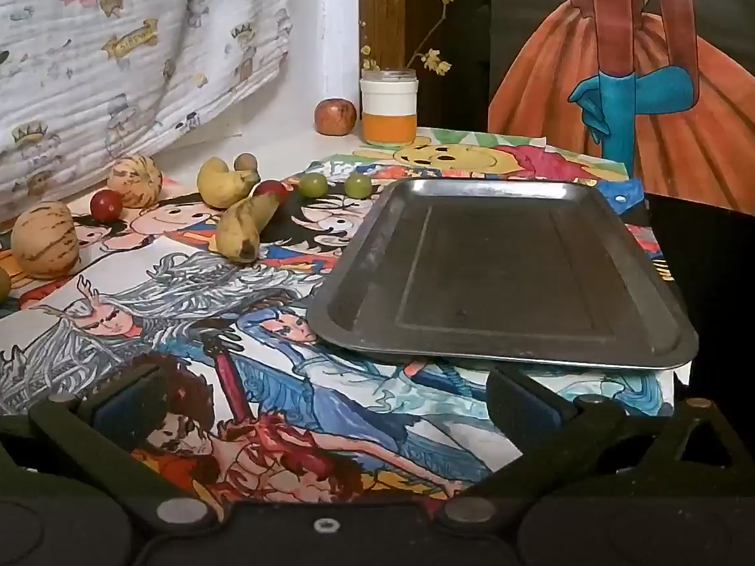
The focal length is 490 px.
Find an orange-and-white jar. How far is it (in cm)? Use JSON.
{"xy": [388, 93], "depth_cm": 64.8}
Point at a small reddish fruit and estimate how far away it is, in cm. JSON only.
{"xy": [108, 205], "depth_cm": 39.5}
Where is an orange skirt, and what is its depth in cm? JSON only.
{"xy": [706, 152], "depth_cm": 70.3}
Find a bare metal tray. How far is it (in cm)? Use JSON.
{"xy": [502, 270], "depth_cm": 30.9}
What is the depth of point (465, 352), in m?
0.217
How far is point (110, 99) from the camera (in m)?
0.417
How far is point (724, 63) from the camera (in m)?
0.625
